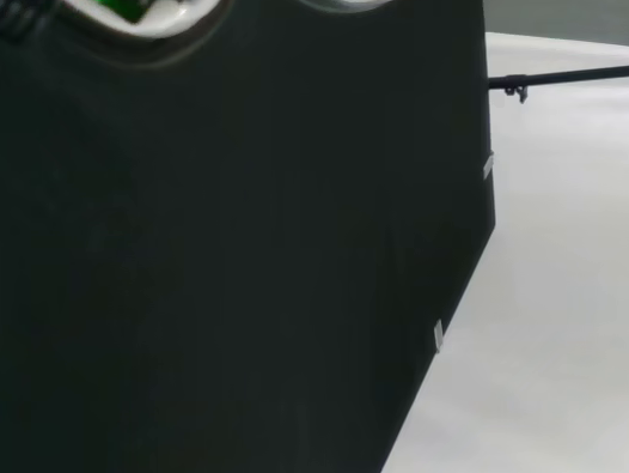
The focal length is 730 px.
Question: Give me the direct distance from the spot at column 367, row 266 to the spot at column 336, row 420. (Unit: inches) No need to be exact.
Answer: Estimated: 6 inches.

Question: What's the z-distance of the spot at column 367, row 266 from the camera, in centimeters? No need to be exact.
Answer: Close to 70 centimeters.

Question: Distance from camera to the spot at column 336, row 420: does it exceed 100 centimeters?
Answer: nope

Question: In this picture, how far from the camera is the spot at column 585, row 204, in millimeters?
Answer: It's roughly 1056 millimeters from the lens.

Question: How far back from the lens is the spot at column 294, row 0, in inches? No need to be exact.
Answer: Maybe 21 inches.

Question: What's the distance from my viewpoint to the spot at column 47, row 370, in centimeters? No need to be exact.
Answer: The spot at column 47, row 370 sits about 38 centimeters away.

